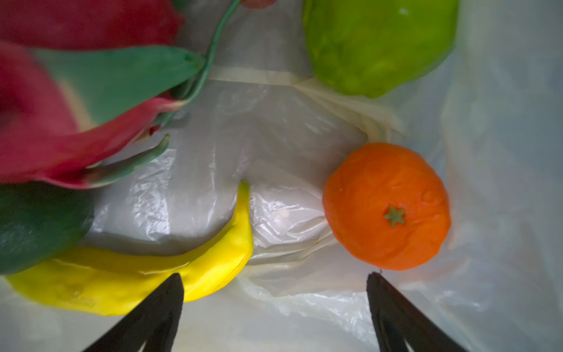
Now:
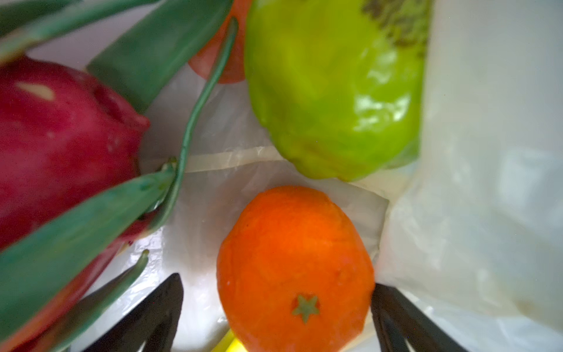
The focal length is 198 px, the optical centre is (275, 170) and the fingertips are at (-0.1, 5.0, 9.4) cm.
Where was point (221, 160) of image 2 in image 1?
[238, 74]
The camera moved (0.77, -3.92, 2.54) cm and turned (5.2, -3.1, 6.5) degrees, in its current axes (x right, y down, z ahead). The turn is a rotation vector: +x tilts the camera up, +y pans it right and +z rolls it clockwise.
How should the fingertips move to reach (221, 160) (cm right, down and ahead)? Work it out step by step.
Same point in image 1: (238, 74)
Lens distortion: small, but non-square pixels can throw off triangulation
Estimated depth ≈ 11.4 cm
Right of the camera = (x − centre x) × depth ÷ focal length = (221 − 275) × 11.4 ÷ 198 = -3.1 cm
Down from the camera = (y − centre y) × depth ÷ focal length = (160 − 170) × 11.4 ÷ 198 = -0.6 cm
From the fingertips = (right, down, depth) − fingertips = (-3.1, -0.6, 11.4) − (-0.1, 5.0, 9.4) = (-3.0, -5.6, 2.0) cm
Between the fingers? no
